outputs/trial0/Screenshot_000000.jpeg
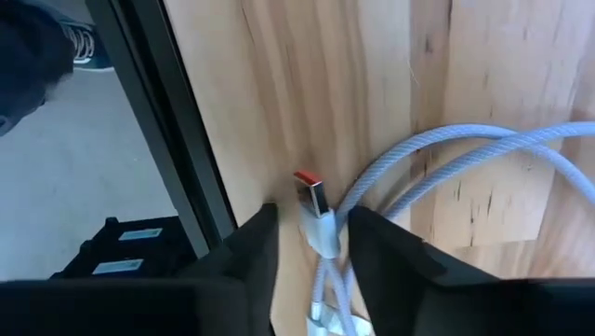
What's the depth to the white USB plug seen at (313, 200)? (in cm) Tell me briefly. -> Looks like 9.4 centimeters.
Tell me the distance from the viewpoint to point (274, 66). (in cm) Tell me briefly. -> Approximately 8.6 centimeters.
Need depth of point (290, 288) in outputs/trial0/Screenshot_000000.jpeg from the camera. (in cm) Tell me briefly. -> Roughly 13.0 centimeters from the viewpoint.
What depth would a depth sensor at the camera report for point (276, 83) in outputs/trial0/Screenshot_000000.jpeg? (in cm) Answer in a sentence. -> Its depth is about 8.8 centimeters.
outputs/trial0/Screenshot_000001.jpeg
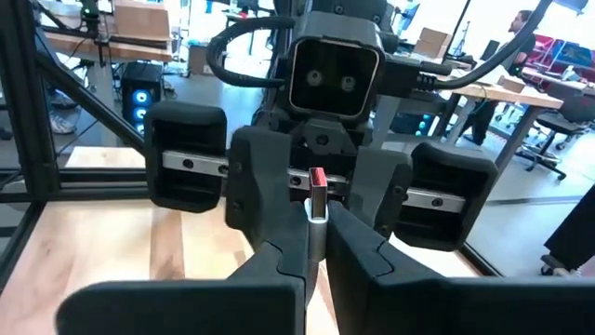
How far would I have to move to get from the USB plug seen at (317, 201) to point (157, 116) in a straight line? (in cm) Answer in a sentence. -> They're about 10.4 centimeters apart.
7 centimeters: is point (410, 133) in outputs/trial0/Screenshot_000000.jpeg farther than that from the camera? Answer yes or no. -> yes
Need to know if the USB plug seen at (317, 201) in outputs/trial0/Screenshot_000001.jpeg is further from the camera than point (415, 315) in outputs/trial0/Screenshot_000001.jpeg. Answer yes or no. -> yes
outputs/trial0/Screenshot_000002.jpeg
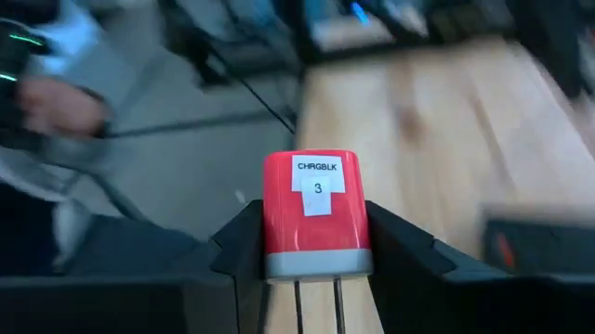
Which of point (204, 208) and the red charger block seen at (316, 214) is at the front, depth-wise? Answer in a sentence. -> The closer one is the red charger block seen at (316, 214).
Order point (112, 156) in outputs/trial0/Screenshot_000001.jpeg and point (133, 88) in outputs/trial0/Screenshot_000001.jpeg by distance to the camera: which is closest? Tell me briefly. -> Point (112, 156) in outputs/trial0/Screenshot_000001.jpeg, it seems.
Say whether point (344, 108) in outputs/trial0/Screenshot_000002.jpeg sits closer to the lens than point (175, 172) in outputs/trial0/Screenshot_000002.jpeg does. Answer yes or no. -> yes
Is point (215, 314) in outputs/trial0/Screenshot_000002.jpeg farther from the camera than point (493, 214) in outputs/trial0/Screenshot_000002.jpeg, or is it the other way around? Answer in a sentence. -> Point (493, 214) in outputs/trial0/Screenshot_000002.jpeg lies farther out.
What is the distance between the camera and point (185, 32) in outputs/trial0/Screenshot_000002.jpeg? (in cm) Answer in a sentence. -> The depth is 62.1 centimeters.
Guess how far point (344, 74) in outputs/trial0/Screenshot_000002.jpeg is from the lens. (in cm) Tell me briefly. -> Estimated at 61.8 centimeters.
